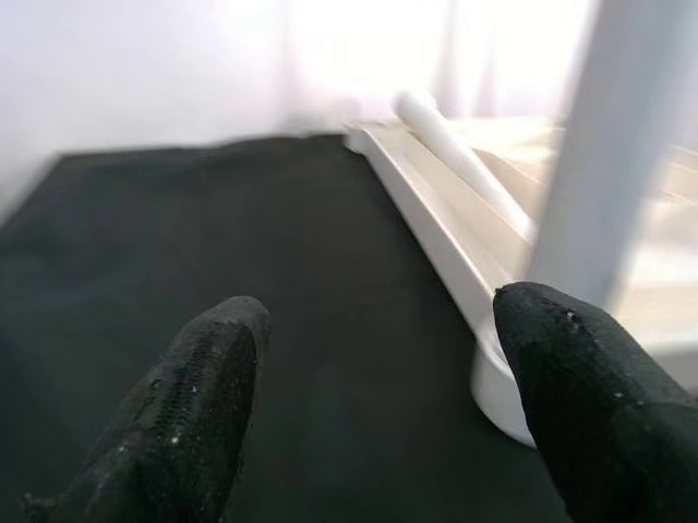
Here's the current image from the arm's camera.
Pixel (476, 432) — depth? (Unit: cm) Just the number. 22.5
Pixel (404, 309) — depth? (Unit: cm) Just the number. 31.5
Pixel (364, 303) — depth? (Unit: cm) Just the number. 32.2
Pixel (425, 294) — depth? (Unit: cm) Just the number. 33.1
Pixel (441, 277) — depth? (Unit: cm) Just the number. 34.8
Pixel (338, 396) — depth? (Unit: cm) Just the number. 24.6
